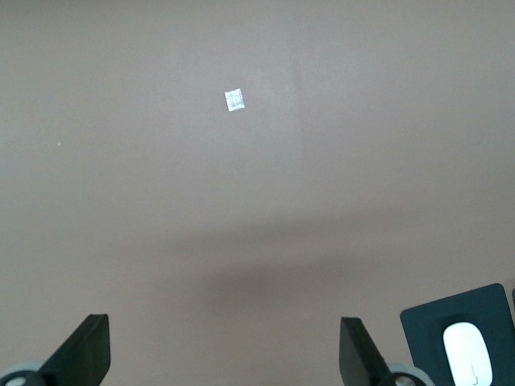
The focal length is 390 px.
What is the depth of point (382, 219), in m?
0.591
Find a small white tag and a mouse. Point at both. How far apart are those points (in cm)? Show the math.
Small white tag: pixel (234, 96), depth ≈ 58.5 cm
Mouse: pixel (468, 357), depth ≈ 58.6 cm
Difference across the image ≈ 52.7 cm
Depth difference = 58.6 - 58.5 = 0.1 cm
Straight-line distance = √(difference across the image² + depth difference²) = √(52.7² + 0.1²) = 52.7 cm
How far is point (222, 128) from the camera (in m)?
0.590
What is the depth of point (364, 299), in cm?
60.1
